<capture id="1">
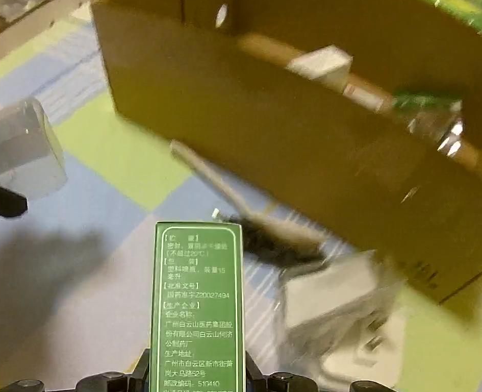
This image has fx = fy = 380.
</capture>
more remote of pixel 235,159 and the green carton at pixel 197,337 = pixel 235,159
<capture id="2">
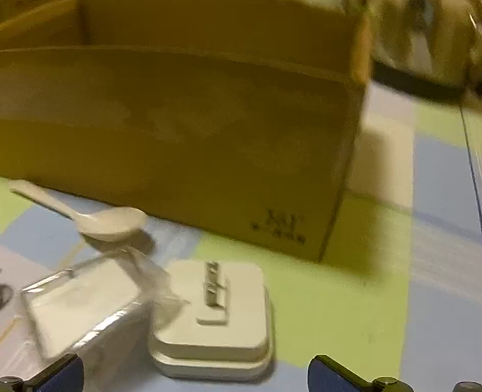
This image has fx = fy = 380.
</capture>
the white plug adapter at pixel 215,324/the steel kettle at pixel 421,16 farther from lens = steel kettle
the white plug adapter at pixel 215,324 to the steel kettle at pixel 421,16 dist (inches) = 20.4
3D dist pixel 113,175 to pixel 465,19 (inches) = 20.1
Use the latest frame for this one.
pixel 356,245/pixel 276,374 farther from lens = pixel 356,245
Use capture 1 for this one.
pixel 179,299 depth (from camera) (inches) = 4.1
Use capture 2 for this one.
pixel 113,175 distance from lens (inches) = 10.3
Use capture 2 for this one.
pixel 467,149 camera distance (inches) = 16.4
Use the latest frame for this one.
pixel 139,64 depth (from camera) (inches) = 7.9
